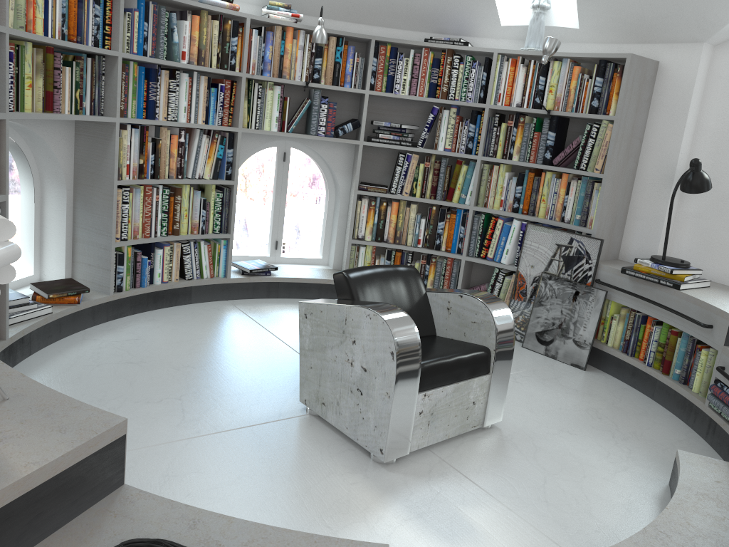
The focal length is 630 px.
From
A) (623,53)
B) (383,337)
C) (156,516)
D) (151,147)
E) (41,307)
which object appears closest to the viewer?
(156,516)

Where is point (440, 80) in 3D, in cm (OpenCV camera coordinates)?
(57, -131, 475)

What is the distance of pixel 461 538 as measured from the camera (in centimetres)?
231

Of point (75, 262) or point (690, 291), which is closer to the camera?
point (690, 291)

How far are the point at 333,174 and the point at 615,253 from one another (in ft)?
7.48

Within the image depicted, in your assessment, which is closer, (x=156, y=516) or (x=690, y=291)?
(x=156, y=516)

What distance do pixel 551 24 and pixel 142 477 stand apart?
13.0 ft

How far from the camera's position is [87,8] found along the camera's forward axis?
3.53 m

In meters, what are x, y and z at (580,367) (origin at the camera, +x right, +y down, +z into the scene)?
(1.44, 0.75, 4.20)

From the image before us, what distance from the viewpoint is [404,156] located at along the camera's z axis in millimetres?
4888

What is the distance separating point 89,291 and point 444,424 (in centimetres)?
230

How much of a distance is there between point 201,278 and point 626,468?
3048 millimetres

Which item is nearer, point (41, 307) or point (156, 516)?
point (156, 516)

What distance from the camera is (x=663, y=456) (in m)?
3.13

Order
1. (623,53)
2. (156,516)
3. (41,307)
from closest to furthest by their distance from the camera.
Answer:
(156,516) < (41,307) < (623,53)

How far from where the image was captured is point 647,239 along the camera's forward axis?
4315 mm

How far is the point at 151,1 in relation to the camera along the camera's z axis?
408cm

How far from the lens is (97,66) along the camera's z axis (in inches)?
144

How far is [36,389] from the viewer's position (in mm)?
1588

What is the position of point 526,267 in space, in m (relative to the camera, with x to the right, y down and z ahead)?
(1.17, 0.09, 4.58)

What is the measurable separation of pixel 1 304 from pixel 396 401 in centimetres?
200

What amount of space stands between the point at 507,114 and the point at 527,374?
206 cm

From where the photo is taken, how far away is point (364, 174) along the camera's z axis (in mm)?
5188
